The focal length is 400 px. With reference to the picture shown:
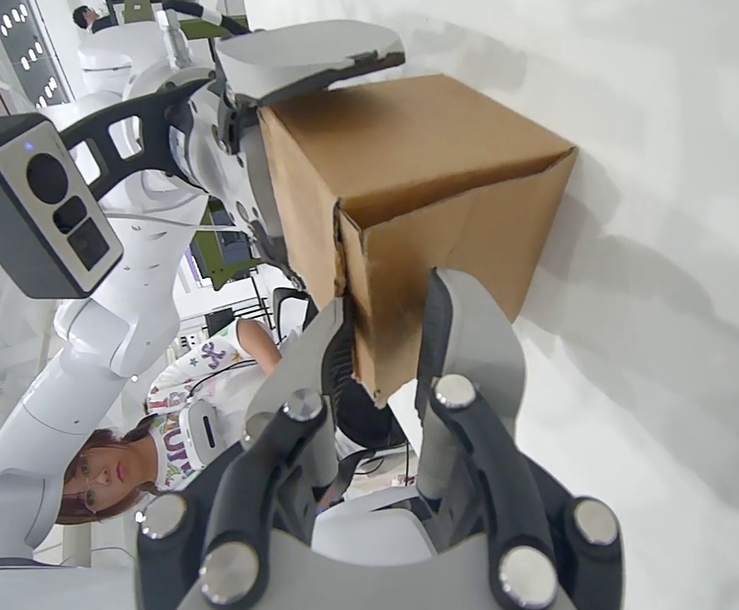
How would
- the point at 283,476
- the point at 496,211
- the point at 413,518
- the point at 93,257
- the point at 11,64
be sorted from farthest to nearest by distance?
the point at 11,64 > the point at 413,518 > the point at 93,257 > the point at 496,211 > the point at 283,476

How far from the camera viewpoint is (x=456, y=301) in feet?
0.327

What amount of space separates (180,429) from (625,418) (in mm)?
1003

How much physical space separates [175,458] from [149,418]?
0.125 metres

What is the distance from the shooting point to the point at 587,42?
10.0 cm

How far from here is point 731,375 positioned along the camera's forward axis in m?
0.092

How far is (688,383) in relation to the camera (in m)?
0.104

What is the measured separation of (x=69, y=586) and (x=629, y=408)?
530 millimetres

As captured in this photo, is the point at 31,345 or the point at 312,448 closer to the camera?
the point at 312,448

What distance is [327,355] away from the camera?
0.107m

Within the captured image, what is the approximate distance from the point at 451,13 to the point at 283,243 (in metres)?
0.123

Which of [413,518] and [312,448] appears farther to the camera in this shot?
[413,518]

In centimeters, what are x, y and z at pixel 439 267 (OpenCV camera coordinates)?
(2.0, -1.1, 11.3)

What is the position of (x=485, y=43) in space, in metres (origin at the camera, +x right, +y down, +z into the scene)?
(0.042, -0.096, 0.135)

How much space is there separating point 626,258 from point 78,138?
0.224 meters

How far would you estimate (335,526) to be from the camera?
538mm

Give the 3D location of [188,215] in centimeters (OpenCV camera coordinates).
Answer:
(-14.9, -7.5, 33.0)

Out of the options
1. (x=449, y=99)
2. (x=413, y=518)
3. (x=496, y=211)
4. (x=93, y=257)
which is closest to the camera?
(x=496, y=211)

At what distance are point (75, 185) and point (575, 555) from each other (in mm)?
197

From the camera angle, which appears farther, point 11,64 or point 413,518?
point 11,64

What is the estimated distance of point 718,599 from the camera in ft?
0.375

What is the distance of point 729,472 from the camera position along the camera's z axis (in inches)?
3.92

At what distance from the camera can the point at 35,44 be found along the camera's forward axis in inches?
195.70
